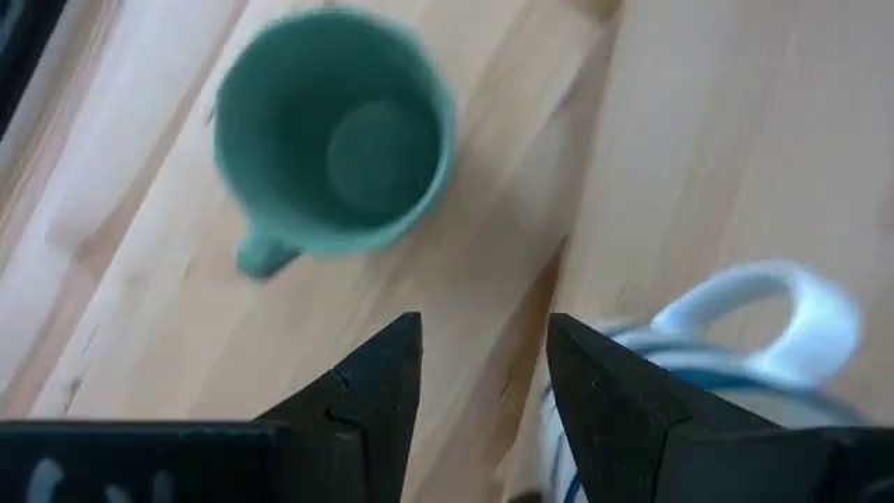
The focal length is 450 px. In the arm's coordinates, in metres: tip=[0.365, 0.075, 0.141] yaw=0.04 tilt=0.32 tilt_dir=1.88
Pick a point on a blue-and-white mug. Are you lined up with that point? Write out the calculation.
Blue-and-white mug: pixel (771, 379)
Going straight down, the gripper lands at: (493, 279)
Offset right in the image ≈ 0.066 m
Offset up in the image ≈ -0.011 m
Image right, in the arm's axes = (cos(yaw), sin(yaw)) = (cos(0.04), sin(0.04)) = (0.999, 0.040)
Image up, in the arm's axes = (-sin(yaw), cos(yaw)) = (-0.040, 0.999)
Move = offset right × image right + offset up × image up = 0.066 × (0.999, 0.040) + (-0.011) × (-0.040, 0.999) = (0.066, -0.008) m
Target = tip + move = (0.365, 0.075) + (0.066, -0.008) = (0.431, 0.067) m
Length of the move = √(0.066² + (-0.008)²) = 0.066 m
Lined up (within 0.02 m)? 0.066 ≥ 0.02, so no
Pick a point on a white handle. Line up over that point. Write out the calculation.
White handle: pixel (805, 356)
Going straight down, the gripper lands at: (493, 279)
Offset right in the image ≈ 0.072 m
Offset up in the image ≈ -0.005 m
Image right, in the arm's axes = (cos(yaw), sin(yaw)) = (cos(0.04), sin(0.04)) = (0.999, 0.040)
Image up, in the arm's axes = (-sin(yaw), cos(yaw)) = (-0.040, 0.999)
Move = offset right × image right + offset up × image up = 0.072 × (0.999, 0.040) + (-0.005) × (-0.040, 0.999) = (0.072, -0.002) m
Target = tip + move = (0.365, 0.075) + (0.072, -0.002) = (0.437, 0.073) m
Length of the move = √(0.072² + (-0.002)²) = 0.072 m
Lined up before moving (within 0.02 m)? 0.072 ≥ 0.02, so no
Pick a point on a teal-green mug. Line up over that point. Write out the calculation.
Teal-green mug: pixel (337, 112)
Going straight down, the gripper lands at: (493, 279)
Offset right in the image ≈ -0.080 m
Offset up in the image ≈ 0.089 m
Image right, in the arm's axes = (cos(yaw), sin(yaw)) = (cos(0.04), sin(0.04)) = (0.999, 0.040)
Image up, in the arm's axes = (-sin(yaw), cos(yaw)) = (-0.040, 0.999)
Move = offset right × image right + offset up × image up = -0.080 × (0.999, 0.040) + 0.089 × (-0.040, 0.999) = (-0.083, 0.086) m
Target = tip + move = (0.365, 0.075) + (-0.083, 0.086) = (0.282, 0.161) m
Length of the move = √((-0.083)² + 0.086²) = 0.120 m
Lined up before moving (within 0.02 m)? 0.120 ≥ 0.02, so no
